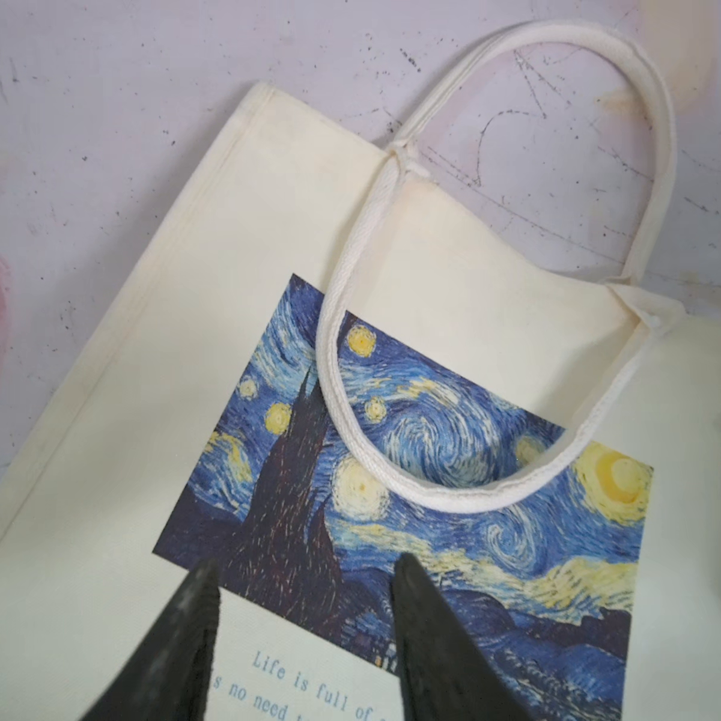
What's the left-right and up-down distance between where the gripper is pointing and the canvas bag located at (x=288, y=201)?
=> The lateral and vertical move bringing the gripper in line with the canvas bag located at (x=288, y=201) is 0.011 metres left and 0.053 metres up.
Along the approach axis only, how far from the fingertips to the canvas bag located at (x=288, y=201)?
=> The fingertips would draw even with the canvas bag located at (x=288, y=201) after a forward move of 0.189 metres.
